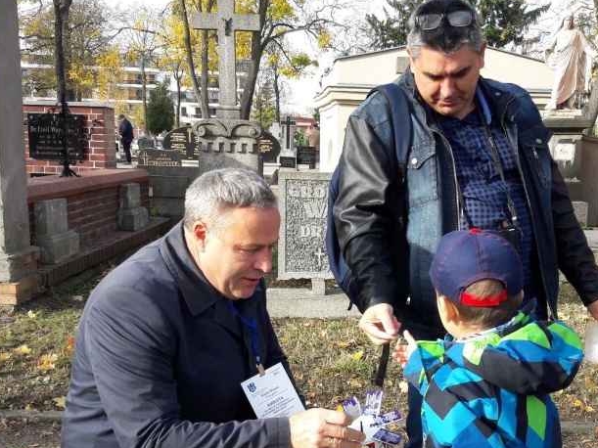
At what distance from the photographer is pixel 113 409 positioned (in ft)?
5.61

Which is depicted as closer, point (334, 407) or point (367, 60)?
point (334, 407)

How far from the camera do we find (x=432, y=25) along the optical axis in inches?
83.4

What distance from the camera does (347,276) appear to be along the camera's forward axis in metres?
2.38

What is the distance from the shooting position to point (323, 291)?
581 centimetres

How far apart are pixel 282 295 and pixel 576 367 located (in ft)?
13.8

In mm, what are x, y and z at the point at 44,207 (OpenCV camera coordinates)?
(-2261, -142, 6200)

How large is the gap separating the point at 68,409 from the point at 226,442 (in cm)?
53

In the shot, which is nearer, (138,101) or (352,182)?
(352,182)

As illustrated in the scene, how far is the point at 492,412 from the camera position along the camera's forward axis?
1648 millimetres

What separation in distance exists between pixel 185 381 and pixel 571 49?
10.5m

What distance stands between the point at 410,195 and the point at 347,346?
2810 millimetres

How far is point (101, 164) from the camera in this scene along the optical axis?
32.9 ft

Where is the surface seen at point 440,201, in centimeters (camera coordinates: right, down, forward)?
(46, -7, 215)

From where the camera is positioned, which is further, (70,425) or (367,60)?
(367,60)

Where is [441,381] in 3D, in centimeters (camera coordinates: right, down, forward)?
(37, 41, 170)

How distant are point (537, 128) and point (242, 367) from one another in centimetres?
132

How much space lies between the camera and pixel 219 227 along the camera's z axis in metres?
1.82

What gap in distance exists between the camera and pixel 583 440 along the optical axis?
3422mm

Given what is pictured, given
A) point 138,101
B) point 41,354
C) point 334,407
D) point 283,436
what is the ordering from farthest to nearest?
point 138,101 > point 41,354 > point 334,407 > point 283,436

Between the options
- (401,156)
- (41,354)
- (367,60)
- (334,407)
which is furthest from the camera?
(367,60)

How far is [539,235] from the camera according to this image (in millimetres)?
2225

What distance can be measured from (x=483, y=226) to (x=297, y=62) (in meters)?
28.0
